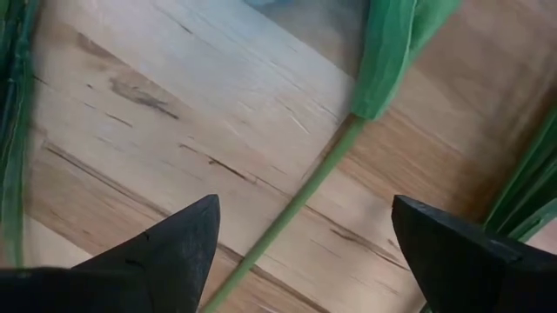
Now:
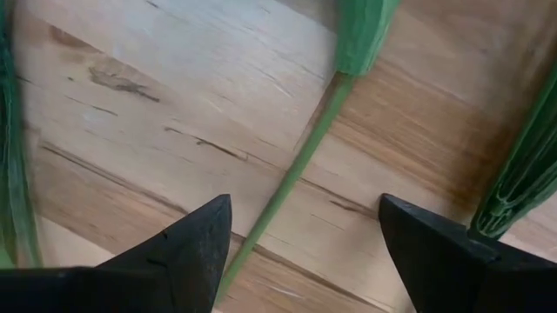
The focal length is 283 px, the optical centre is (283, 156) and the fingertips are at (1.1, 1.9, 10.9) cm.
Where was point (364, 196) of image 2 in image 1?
[362, 228]
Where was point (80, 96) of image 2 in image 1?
[97, 103]
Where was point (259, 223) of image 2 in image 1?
[259, 244]
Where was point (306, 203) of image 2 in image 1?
[307, 229]
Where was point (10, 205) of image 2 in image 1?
[2, 205]
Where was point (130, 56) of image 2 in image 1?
[155, 72]
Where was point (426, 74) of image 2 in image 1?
[428, 125]
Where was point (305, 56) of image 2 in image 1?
[324, 95]
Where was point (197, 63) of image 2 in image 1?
[222, 89]
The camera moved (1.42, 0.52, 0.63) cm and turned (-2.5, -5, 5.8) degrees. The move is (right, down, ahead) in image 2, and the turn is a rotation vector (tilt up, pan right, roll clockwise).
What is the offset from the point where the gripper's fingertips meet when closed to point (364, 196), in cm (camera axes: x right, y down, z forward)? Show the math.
In image 1: (362, 228)
Lens distortion: small
Without the rotation = (362, 228) rotated by (2.5, 5, -5.8) degrees = (395, 207)
Shift in x = 395 - 364 = 31 px
Pixels from centre = 395 - 283 = 112 px
Depth = (focal length · move right - pixels from centre · move ahead) / shift = (283 · 1.42 - 112 · 0.63) / 31 = (401.86 - 70.56) / 31 = 331.3 / 31 = 10.7 cm
Right of the camera = (x - centre x) · depth / focal length = (364 - 283) · 10.7 / 283 = 3.1 cm
Down from the camera = (y - centre y) · depth / focal length = (196 - 156) · 10.7 / 283 = 1.5 cm
Offset = (right, down, depth) - fingertips = (3.1, 1.5, 10.7) - (1.1, 1.9, 10.9) = (2.0, -0.4, -0.2) cm
Would closing now pinch that exact spot? yes
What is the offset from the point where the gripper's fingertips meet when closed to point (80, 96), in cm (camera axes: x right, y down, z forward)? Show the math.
In image 1: (97, 103)
Lens distortion: small
Without the rotation = (97, 103) rotated by (2.5, 5, -5.8) degrees = (125, 110)
Shift in x = 125 - 80 = 45 px
Pixels from centre = 125 - 283 = -158 px
Depth = (focal length · move right - pixels from centre · move ahead) / shift = (283 · 1.42 - (-158) · 0.63) / 45 = (401.86 - (-99.54)) / 45 = 501.4 / 45 = 11.1 cm
Right of the camera ≈ -8.1 cm
Down from the camera ≈ -2.4 cm
Offset = (right, down, depth) - fingertips = (-8.1, -2.4, 11.1) - (1.1, 1.9, 10.9) = (-9.2, -4.3, 0.2) cm
Would closing now pinch that exact spot? no
